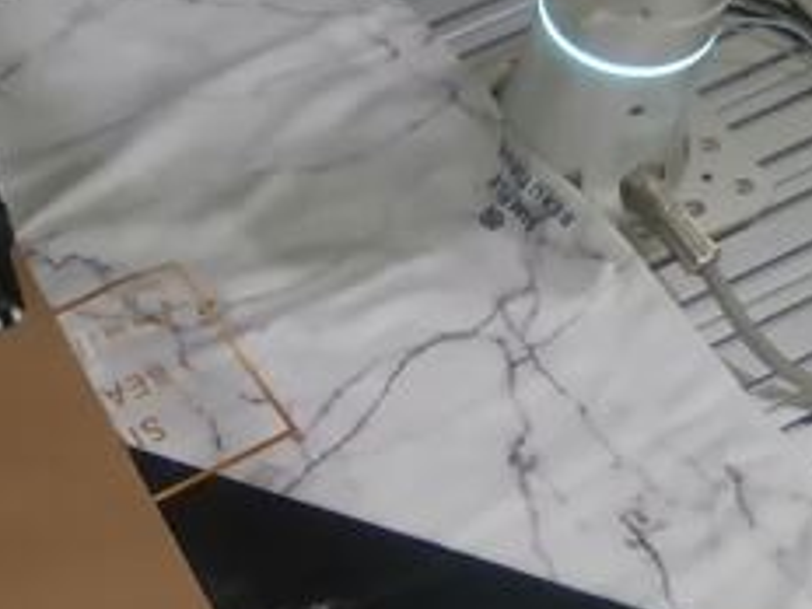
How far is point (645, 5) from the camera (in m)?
1.027
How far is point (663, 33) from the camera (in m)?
1.047
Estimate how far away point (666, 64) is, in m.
1.077
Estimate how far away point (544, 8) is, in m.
1.099
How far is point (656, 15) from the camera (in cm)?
103.3
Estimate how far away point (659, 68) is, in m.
1.080
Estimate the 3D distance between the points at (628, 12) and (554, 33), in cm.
6.8
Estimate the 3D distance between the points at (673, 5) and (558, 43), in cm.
9.1
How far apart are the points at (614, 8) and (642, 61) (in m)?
0.049
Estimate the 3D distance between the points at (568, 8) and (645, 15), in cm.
5.5
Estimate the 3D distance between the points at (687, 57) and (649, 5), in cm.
7.2
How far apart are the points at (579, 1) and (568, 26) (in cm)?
2.4
